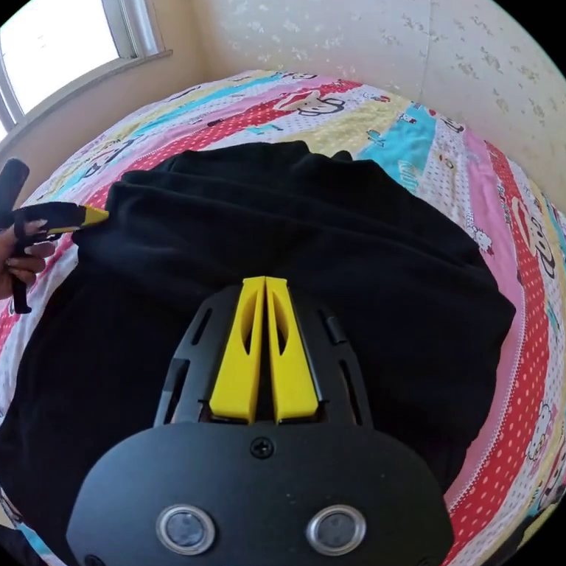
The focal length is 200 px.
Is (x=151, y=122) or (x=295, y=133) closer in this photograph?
(x=295, y=133)

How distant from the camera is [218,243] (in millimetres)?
170

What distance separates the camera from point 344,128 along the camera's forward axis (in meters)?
0.329

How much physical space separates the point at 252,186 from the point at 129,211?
0.474 ft

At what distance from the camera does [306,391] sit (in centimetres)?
6.4

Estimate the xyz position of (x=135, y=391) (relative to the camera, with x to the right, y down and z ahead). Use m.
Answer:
(-0.109, 0.082, 0.116)

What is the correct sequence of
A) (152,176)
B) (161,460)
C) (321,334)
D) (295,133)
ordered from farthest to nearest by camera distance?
(295,133), (152,176), (321,334), (161,460)

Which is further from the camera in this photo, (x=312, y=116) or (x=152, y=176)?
(x=312, y=116)

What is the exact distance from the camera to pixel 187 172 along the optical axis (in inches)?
8.56

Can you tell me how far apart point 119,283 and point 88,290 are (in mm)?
48

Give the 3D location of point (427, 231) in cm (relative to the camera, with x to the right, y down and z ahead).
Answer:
(15.0, -5.3, 18.1)

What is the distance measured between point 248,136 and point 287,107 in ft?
0.696

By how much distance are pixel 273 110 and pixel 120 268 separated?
47.9 centimetres

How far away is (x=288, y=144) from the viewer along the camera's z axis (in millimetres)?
231

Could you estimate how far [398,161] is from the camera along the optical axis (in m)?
0.280

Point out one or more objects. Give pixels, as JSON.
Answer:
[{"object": "window", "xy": [63, 38]}, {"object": "black jacket", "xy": [291, 237]}]

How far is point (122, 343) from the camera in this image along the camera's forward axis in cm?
13.1

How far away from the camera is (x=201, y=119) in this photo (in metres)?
0.388
